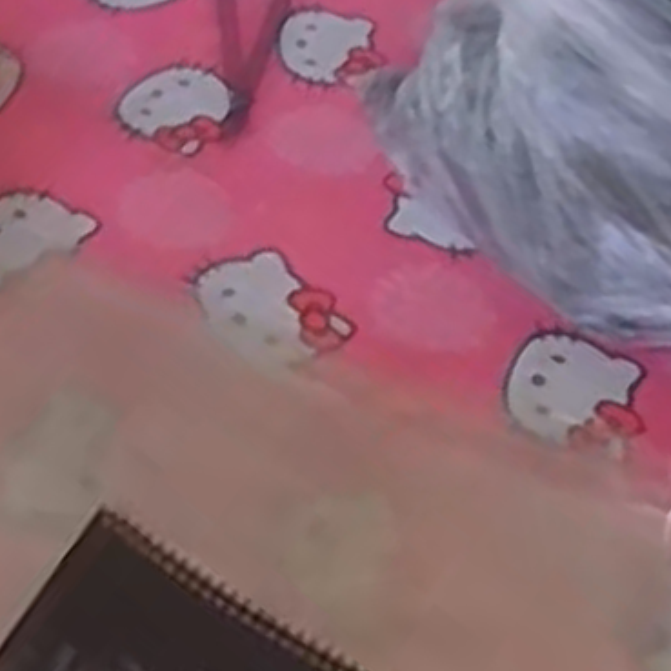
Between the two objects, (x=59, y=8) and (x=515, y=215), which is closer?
(x=515, y=215)

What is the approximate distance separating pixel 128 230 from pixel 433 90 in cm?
19.9

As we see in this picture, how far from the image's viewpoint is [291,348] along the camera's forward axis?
753mm

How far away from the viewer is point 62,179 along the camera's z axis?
2.651 ft

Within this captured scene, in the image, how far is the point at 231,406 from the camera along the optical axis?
2.352 ft

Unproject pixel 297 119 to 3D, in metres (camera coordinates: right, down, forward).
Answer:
(-0.024, -0.141, 0.873)

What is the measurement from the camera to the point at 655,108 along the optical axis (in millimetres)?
711

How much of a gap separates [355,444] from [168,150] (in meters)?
0.243

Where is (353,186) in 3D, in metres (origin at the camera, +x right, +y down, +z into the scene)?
(0.012, -0.093, 0.839)

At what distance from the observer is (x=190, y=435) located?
0.700 metres

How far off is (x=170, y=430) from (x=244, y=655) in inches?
6.58

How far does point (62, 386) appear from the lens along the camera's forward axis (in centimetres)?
70.8

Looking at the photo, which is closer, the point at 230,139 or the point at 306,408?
the point at 306,408

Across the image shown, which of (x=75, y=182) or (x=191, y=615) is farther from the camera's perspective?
(x=75, y=182)

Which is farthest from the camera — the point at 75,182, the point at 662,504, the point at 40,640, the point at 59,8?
the point at 59,8

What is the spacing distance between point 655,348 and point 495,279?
0.097 metres

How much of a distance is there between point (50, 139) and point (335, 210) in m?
0.185

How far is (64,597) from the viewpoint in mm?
553

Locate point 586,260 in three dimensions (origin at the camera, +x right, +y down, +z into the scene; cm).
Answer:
(13.1, -4.0, 72.2)

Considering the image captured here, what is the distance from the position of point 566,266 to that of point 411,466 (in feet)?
0.440

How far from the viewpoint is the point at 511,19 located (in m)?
0.747

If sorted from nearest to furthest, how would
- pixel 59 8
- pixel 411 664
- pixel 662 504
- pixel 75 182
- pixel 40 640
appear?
pixel 40 640 < pixel 411 664 < pixel 662 504 < pixel 75 182 < pixel 59 8

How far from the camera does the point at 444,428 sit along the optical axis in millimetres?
731
